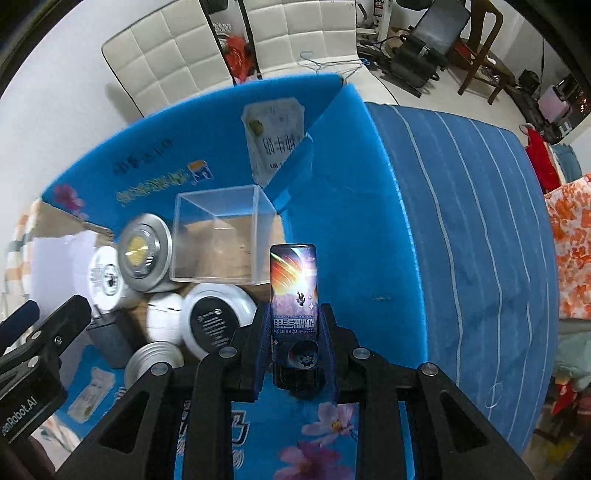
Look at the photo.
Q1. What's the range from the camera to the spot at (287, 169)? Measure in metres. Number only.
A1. 0.165

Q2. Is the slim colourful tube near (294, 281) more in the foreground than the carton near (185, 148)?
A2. Yep

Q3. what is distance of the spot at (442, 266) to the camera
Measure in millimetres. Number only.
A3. 185

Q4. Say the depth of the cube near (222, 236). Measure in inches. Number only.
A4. 8.0

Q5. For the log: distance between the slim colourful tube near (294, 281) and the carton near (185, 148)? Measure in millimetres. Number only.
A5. 123

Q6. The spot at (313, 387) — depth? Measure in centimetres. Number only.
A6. 10.6

